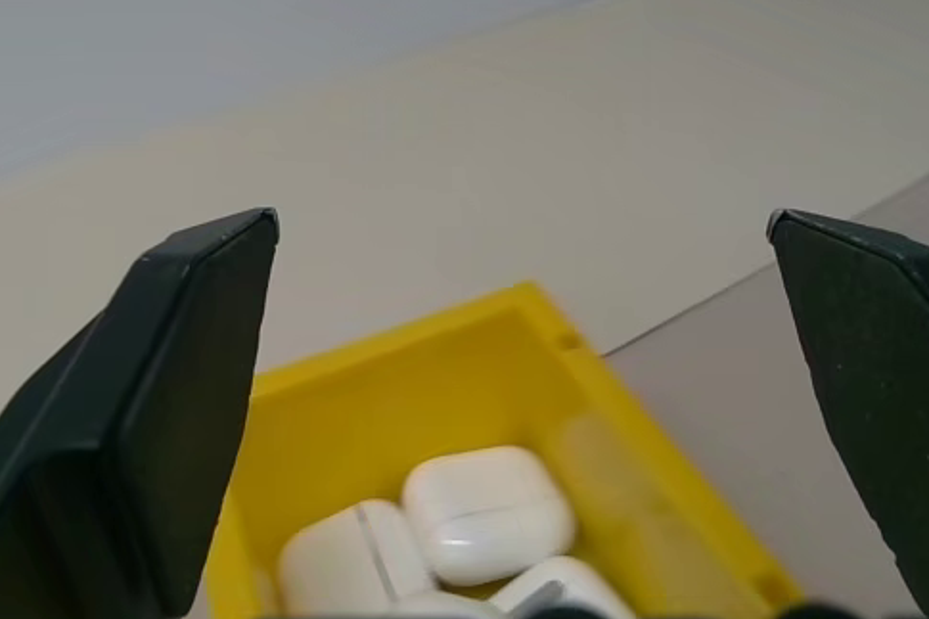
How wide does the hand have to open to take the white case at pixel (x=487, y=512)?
4.7 cm
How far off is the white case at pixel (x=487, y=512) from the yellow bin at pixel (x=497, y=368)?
4.5 cm
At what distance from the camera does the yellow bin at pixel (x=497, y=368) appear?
25.2 cm
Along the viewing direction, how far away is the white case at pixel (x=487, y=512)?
24.0 cm
